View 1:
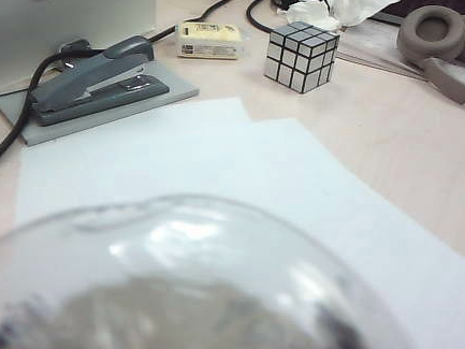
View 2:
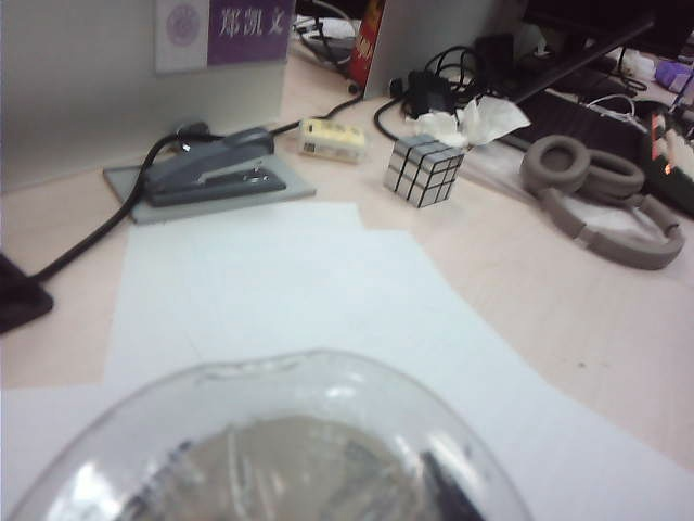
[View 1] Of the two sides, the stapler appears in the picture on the left.
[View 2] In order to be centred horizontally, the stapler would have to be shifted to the right.
